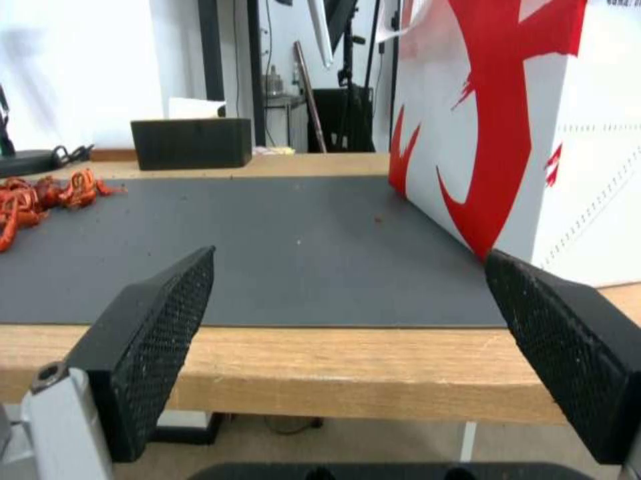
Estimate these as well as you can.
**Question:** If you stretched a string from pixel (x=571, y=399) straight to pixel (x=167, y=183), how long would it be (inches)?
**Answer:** Approx. 24.1 inches.

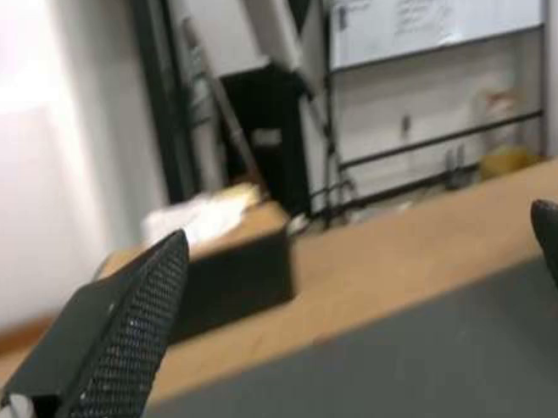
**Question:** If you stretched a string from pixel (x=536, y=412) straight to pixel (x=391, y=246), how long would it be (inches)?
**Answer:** Approx. 11.6 inches.

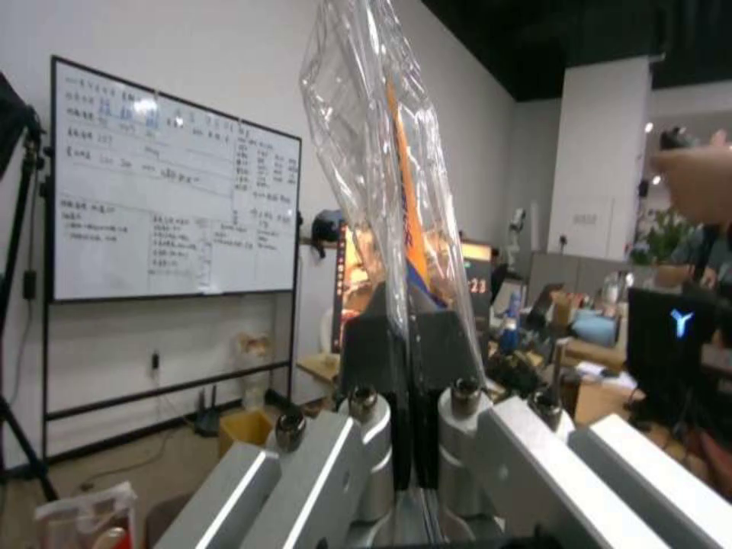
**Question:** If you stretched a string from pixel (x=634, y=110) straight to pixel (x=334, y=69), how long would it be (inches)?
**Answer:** Approx. 214.3 inches.

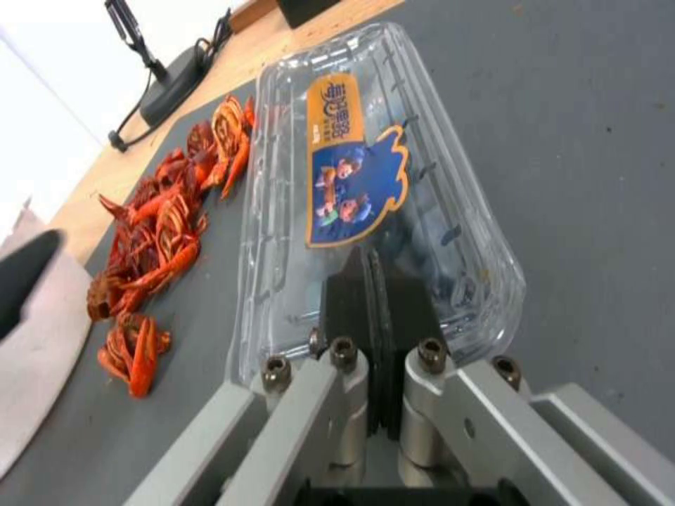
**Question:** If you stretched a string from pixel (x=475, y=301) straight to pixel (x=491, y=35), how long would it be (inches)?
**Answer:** Approx. 6.7 inches.

